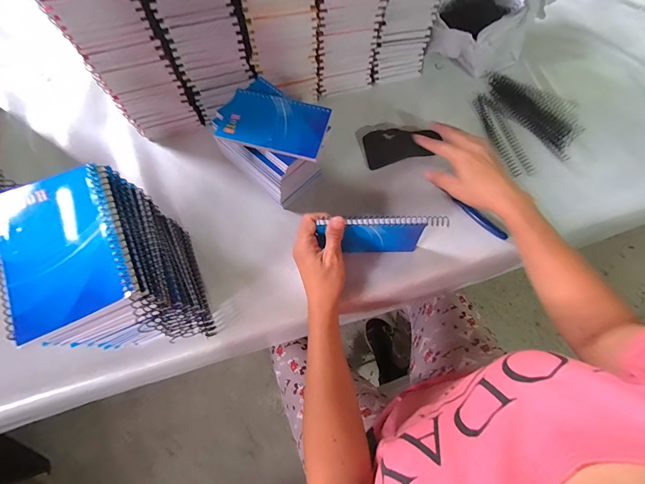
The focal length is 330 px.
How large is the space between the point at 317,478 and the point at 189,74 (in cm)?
50.2

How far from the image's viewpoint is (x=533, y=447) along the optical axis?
8.59 inches

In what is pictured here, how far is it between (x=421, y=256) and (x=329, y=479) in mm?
278

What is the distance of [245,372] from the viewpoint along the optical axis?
3.628 feet

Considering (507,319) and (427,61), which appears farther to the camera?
(507,319)

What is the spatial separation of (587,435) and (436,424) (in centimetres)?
11.5

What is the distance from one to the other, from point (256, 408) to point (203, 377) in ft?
0.668

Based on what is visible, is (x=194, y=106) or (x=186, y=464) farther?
(x=186, y=464)

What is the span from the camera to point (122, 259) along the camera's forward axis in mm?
271

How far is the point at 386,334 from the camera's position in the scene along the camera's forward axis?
995mm

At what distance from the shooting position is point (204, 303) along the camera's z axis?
435 mm

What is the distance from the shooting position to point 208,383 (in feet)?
3.671

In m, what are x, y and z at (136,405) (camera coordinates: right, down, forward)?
(-0.593, 0.522, 1.117)

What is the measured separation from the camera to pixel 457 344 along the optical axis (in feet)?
1.845

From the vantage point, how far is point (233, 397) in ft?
3.602

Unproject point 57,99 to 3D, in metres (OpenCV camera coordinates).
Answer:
(-0.428, -0.232, 0.560)

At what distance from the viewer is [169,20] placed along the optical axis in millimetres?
387

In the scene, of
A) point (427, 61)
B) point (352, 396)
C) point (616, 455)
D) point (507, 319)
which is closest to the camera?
point (616, 455)

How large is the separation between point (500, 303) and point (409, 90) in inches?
36.70

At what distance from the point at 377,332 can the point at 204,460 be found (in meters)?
0.651

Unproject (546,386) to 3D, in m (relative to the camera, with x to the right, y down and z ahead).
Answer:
(0.171, 0.110, 0.245)

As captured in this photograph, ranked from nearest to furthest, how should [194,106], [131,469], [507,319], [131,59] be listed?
[131,59] → [194,106] → [131,469] → [507,319]
